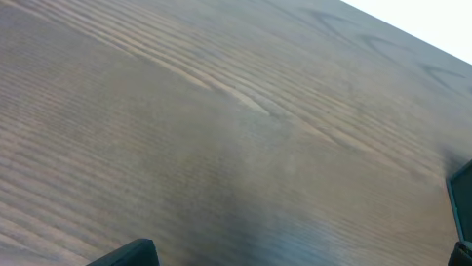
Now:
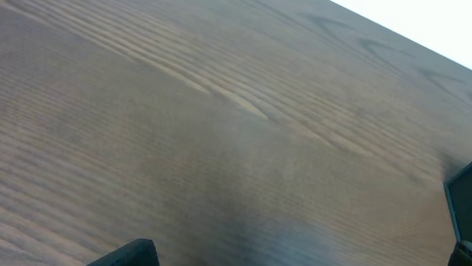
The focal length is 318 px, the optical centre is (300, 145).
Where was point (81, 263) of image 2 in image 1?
[83, 259]
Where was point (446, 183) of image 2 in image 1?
[448, 179]
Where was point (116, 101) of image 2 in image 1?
[117, 96]
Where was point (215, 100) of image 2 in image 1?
[215, 95]
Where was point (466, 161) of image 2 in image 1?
[468, 157]
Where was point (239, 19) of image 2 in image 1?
[240, 14]
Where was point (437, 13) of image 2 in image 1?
[439, 8]
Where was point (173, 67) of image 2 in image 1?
[173, 63]
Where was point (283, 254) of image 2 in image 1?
[284, 250]
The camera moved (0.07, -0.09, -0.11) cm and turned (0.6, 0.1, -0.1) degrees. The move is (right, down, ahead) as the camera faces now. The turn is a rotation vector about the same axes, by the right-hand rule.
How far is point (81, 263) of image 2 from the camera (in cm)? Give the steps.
Same point in image 1: (83, 259)
Lens distortion: small
Without the rotation = (83, 259) rotated by (-0.6, -0.1, 0.1) degrees = (81, 263)
Disparity in x = 81 - 81 = 0 px, too small to triangulate
Depth by eye ≈ 18.5 cm
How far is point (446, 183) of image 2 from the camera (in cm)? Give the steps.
Same point in image 1: (448, 179)
Lens distortion: small
Without the rotation = (448, 179) rotated by (-0.6, -0.1, 0.1) degrees = (447, 183)
Disparity in x = 447 - 446 = 1 px, too small to triangulate
Depth by eye ≈ 35.5 cm
